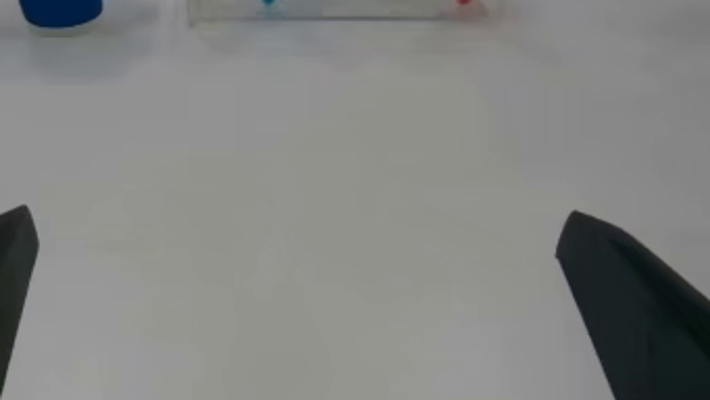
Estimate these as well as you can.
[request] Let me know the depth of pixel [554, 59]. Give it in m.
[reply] Pixel [554, 59] sits about 0.505 m away.
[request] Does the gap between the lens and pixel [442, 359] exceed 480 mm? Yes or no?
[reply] No
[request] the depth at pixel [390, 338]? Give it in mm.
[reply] Depth: 290 mm.
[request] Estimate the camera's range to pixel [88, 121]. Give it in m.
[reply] Somewhere near 0.393 m.
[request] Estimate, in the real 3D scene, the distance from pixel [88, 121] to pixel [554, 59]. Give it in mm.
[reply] The distance is about 320 mm.
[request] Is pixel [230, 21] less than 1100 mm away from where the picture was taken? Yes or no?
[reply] Yes
